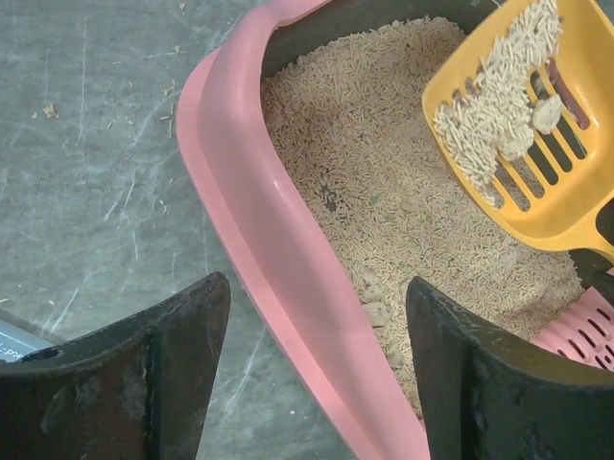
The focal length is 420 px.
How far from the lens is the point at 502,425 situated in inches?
2.53

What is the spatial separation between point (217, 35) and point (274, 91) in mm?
73

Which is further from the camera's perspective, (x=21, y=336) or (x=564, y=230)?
(x=21, y=336)

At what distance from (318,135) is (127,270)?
0.547 ft

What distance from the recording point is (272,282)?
0.785ft

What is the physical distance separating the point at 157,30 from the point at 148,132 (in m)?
0.078

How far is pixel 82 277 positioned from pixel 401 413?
8.83 inches

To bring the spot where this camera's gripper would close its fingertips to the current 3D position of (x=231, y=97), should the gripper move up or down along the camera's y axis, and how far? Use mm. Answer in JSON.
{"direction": "up", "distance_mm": 81}

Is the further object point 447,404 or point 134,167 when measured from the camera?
point 134,167

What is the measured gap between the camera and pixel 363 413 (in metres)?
0.232

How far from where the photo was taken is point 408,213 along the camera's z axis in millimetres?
324

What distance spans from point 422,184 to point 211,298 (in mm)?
241

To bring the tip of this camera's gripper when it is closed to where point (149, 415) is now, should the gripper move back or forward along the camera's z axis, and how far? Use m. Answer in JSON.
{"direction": "back", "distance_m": 0.062}

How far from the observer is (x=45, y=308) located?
0.283 m

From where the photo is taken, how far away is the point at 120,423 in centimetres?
7.6

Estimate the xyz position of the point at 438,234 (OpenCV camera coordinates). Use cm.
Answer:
(10.7, 0.4, 32.8)

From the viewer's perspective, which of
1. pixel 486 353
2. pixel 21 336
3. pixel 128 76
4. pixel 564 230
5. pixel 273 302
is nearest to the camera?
pixel 486 353

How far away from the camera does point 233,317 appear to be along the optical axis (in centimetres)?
30.5

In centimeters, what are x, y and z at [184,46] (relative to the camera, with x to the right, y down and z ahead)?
(-9.0, -13.7, 31.3)

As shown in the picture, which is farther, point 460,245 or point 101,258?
point 460,245

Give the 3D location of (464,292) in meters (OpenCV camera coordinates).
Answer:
(0.128, 0.051, 0.328)

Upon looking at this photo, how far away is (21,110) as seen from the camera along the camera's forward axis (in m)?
0.289

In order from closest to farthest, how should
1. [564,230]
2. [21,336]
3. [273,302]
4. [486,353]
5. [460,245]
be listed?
[486,353] → [564,230] → [273,302] → [21,336] → [460,245]

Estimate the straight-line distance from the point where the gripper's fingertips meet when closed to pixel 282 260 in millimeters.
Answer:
71

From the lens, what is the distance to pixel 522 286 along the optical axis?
1.120ft

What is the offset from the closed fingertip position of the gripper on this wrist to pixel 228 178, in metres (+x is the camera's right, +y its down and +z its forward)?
(-0.046, -0.047, 0.081)
